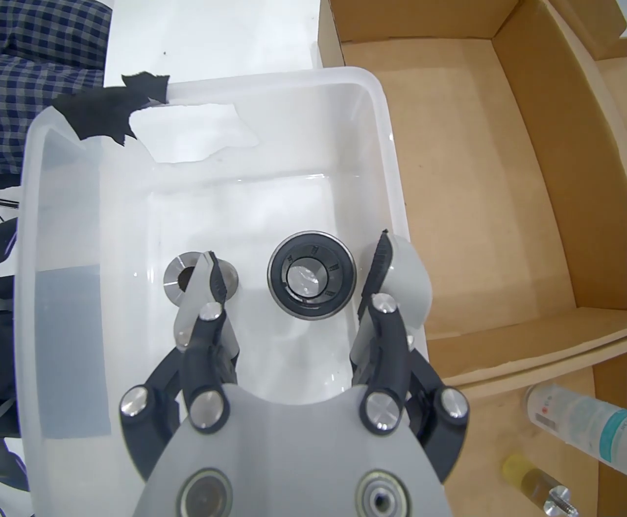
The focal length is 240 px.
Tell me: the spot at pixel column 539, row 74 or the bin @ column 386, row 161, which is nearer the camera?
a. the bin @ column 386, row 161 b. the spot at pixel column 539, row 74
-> a. the bin @ column 386, row 161
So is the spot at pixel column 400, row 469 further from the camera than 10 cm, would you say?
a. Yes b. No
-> b. No
